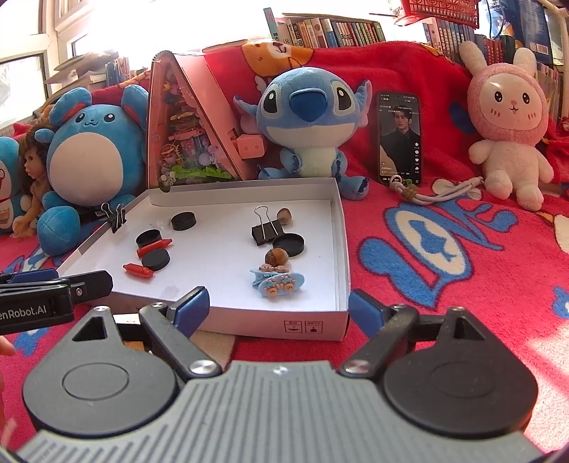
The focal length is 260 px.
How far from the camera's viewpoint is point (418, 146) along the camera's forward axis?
39.0 cm

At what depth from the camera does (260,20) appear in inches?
15.53

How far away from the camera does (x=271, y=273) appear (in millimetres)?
233

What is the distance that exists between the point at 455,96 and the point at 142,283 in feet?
1.911

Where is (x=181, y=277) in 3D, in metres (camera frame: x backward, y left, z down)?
(-0.255, 0.102, 0.051)

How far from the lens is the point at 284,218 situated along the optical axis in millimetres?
315

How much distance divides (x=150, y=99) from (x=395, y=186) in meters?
0.382

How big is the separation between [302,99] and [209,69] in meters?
0.195

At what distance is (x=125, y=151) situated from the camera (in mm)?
360

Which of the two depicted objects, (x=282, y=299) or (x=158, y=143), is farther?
(x=158, y=143)

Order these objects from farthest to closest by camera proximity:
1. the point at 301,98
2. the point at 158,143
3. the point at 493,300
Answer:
1. the point at 158,143
2. the point at 301,98
3. the point at 493,300

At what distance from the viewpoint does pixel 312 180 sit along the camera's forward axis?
35.5 centimetres

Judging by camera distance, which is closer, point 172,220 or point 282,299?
point 282,299

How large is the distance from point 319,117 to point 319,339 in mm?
264

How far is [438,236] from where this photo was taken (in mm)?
269

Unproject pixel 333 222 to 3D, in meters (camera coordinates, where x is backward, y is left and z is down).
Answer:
(-0.314, -0.062, -0.006)

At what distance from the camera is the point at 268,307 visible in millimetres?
216

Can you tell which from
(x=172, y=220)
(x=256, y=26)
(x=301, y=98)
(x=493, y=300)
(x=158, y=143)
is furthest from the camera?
(x=256, y=26)

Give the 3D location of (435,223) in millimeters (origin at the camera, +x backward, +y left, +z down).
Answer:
(-292, -193, -5)

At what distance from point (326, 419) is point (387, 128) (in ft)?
1.464

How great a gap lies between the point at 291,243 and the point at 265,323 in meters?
0.120

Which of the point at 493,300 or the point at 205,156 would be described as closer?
the point at 493,300

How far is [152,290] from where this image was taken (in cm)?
23.9
